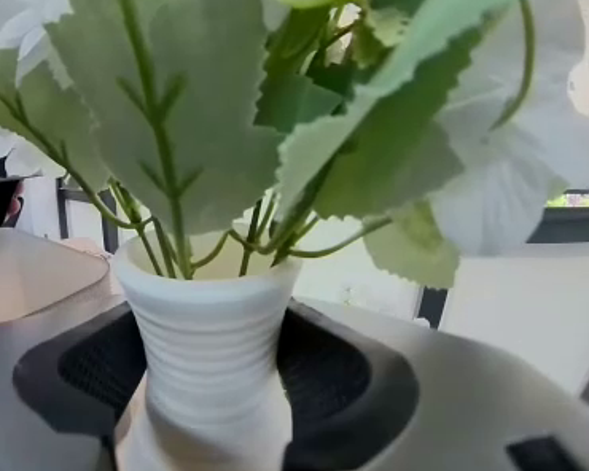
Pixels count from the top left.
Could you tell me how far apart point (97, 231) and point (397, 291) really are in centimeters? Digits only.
180
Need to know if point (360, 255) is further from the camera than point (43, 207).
No.
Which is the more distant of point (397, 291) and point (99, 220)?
point (99, 220)
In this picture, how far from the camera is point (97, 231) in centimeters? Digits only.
135
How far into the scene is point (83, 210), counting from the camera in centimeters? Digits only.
138
